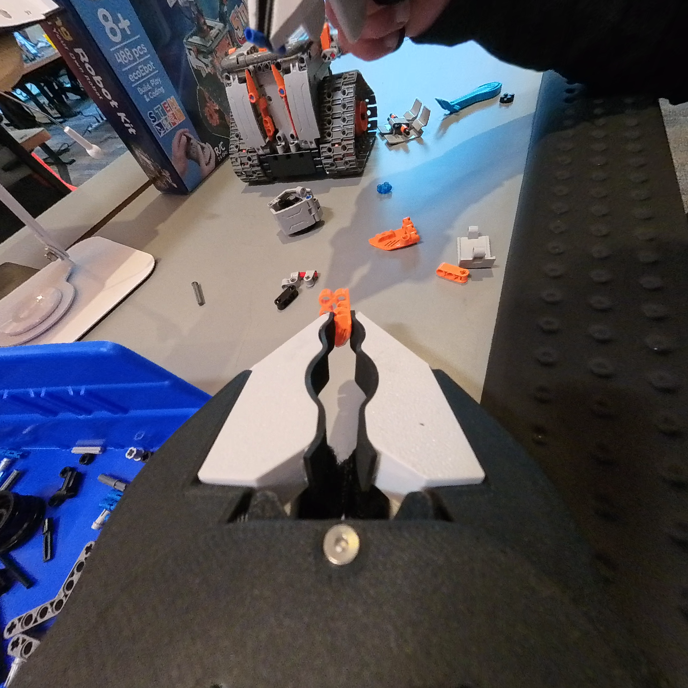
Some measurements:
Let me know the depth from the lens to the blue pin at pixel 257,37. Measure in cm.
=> 13.1cm
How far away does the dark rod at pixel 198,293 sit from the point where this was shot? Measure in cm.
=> 26.7cm
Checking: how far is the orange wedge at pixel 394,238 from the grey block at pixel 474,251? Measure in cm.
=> 7.6cm
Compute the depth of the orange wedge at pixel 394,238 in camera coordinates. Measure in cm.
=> 25.6cm
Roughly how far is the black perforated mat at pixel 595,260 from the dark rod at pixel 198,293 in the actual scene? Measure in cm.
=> 30.5cm
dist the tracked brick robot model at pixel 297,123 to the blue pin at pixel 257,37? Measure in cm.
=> 17.7cm
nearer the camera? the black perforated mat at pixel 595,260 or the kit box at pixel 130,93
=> The black perforated mat
